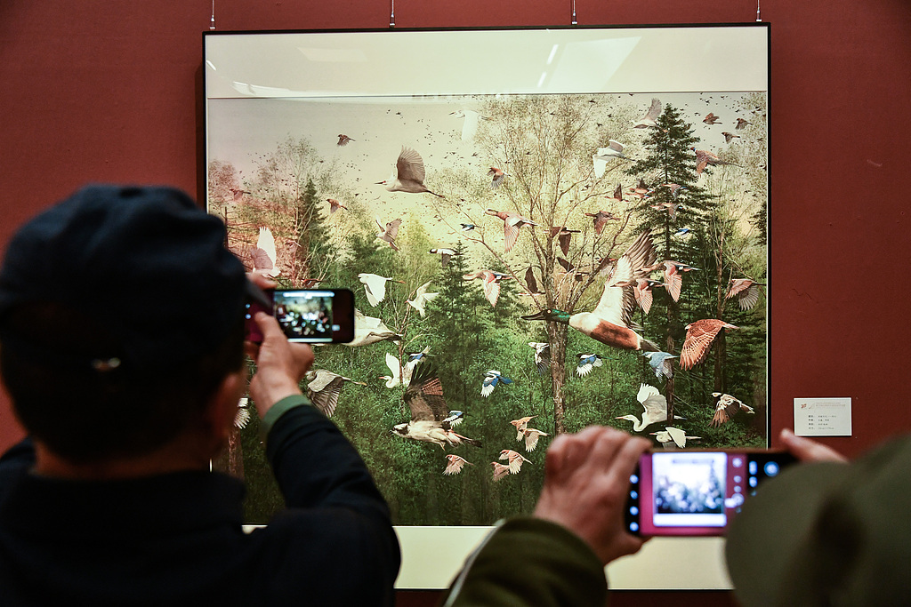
**Question:** Which is more close to camera, the smartphone at pixel (695, 490) or the spot at (114, 400)?
**Answer:** the spot at (114, 400)

**Question:** Distance of the spot at (190, 316) from the lens (cm)? No need to be exact. Say it as you would aloud.
**Answer:** fifty-three centimetres

**Question:** Determine whether the spot at (141, 303) is located at a distance greater than 30 centimetres from the camera. Reply YES or NO.
**Answer:** YES

**Question:** Could you work out the distance between the spot at (50, 357) and the smartphone at pixel (695, 490) (cm)? No need to be exact. Say it as you would aloud.
**Answer:** fifty-five centimetres

**Question:** Could you tell me how far apart the spot at (190, 316) and the spot at (141, 303) really are (cm)? No need to be exact. Say it as you would aloud.
**Answer:** three centimetres

**Question:** How far is the spot at (50, 357) from where the picture was taken (cm)? No need to be exact. Say it as you would aloud.
**Answer:** fifty-one centimetres

